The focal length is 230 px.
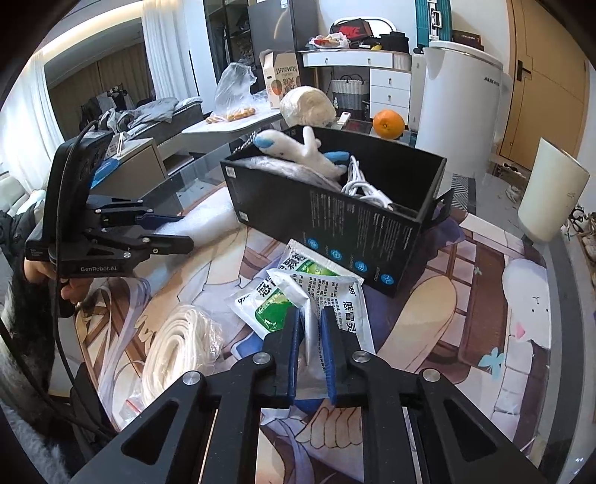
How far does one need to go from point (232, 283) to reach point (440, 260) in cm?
18.6

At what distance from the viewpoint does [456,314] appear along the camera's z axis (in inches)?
5.85

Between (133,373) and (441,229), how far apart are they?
0.321m

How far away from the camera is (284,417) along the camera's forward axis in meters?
0.113

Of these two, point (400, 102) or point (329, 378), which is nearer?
point (329, 378)

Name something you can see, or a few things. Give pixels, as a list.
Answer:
- white cable (363, 182)
- cream bin (551, 193)

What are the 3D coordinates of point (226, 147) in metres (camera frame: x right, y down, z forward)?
(-0.178, -0.238, 0.430)

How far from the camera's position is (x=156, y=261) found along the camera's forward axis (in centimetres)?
20.8

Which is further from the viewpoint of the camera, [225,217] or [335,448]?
[225,217]

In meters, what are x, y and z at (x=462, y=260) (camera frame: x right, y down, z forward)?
(0.146, 0.003, 0.182)

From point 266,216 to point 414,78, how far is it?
1.858 meters

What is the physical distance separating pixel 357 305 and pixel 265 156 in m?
0.155

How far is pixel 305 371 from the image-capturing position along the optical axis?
0.341 ft

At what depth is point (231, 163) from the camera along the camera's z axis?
17.6 cm

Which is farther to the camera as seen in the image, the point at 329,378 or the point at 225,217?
the point at 225,217

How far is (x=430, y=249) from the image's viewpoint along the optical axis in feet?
0.637

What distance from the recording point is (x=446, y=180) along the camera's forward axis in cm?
28.5

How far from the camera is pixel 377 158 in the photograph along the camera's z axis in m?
0.214
